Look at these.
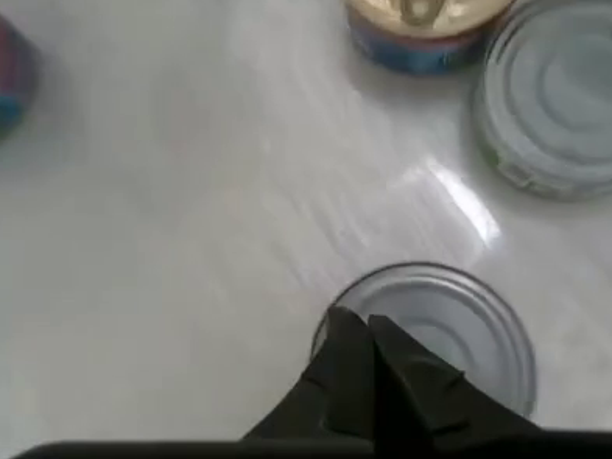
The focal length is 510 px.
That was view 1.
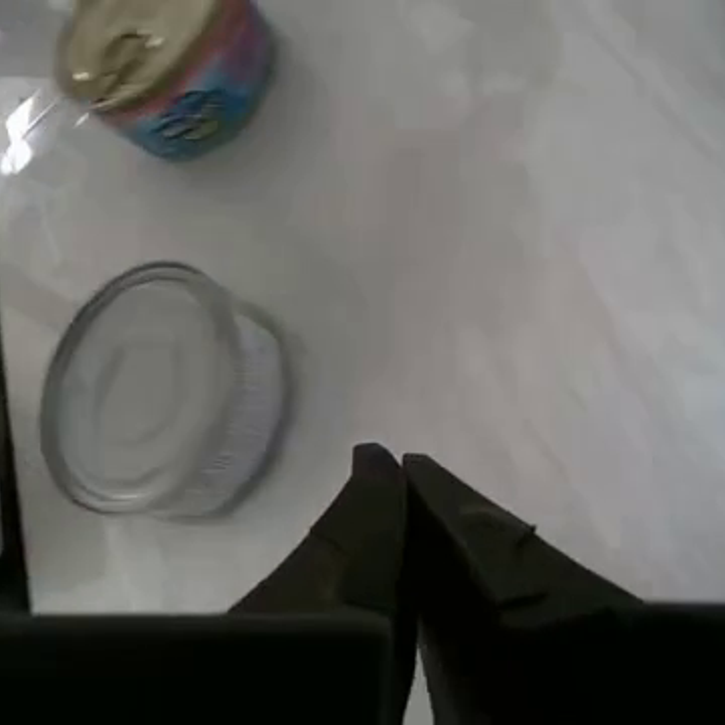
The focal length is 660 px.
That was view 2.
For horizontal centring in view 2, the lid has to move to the right.
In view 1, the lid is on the right.
